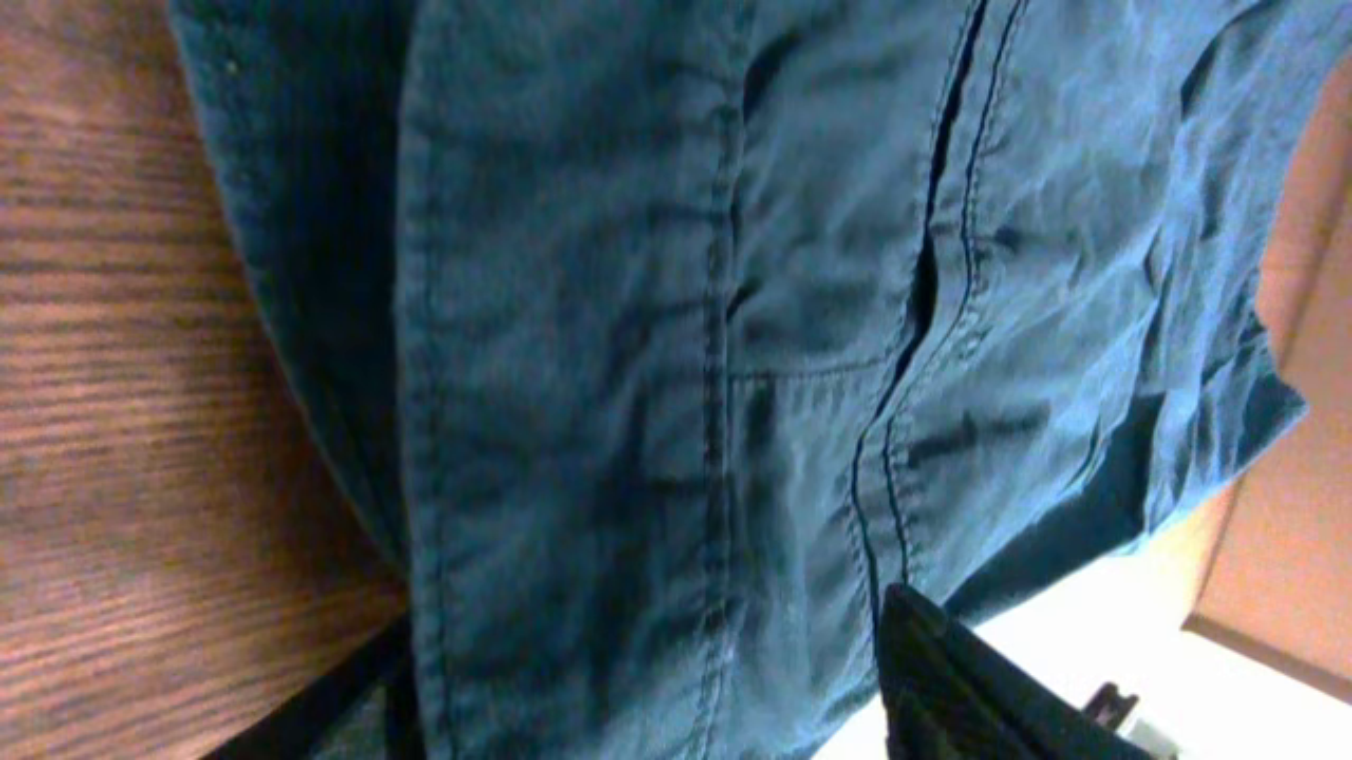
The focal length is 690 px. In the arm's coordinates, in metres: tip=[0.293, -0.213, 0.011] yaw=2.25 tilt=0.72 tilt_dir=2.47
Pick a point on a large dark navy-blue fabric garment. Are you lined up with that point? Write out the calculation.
Large dark navy-blue fabric garment: at (757, 281)
Where the gripper would land if it went straight down: (671, 624)
Offset right in the image ≈ 0.024 m
Offset up in the image ≈ 0.044 m
Image right, in the arm's axes = (cos(yaw), sin(yaw)) = (cos(2.25), sin(2.25)) = (-0.628, 0.778)
Image up, in the arm's axes = (-sin(yaw), cos(yaw)) = (-0.778, -0.628)
Move = offset right × image right + offset up × image up = 0.024 × (-0.628, 0.778) + 0.044 × (-0.778, -0.628) = (-0.049, -0.009) m
Goal = tip + move = (0.293, -0.213) + (-0.049, -0.009) = (0.244, -0.222) m
Distance to move = √((-0.049)² + (-0.009)²) = 0.050 m
Lined up (within 0.02 m)? 0.050 ≥ 0.02, so no
